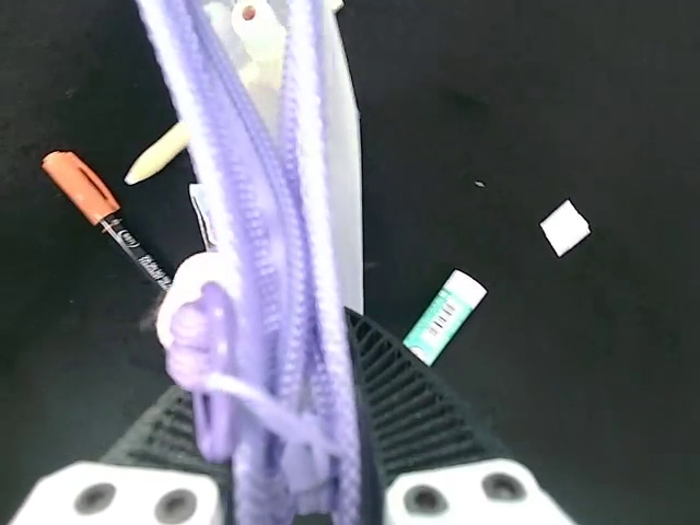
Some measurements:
Operator: How broad is the small white square scrap near x=566, y=229?
A. 4.4 cm
B. 0.7 cm
C. 2.4 cm
D. 1.3 cm
Robot: C
Operator: The small white square scrap near x=566, y=229 is how far from the camera?
A. 29.0 cm
B. 15.4 cm
C. 54.5 cm
D. 102.6 cm
Robot: A
Operator: distance from camera to the pen near x=165, y=159?
A. 6.9 cm
B. 13.5 cm
C. 3.5 cm
D. 26.3 cm
Robot: D
